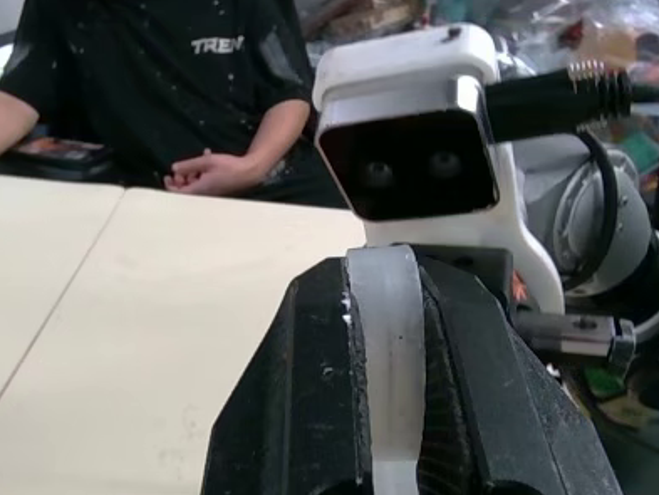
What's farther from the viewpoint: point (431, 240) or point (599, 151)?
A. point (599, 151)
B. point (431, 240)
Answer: A
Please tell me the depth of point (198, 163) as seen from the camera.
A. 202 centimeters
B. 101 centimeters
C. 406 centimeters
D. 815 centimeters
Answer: B
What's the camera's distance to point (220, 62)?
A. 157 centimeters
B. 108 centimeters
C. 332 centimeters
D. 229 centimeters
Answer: B
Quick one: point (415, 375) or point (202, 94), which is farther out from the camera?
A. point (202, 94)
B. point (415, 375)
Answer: A
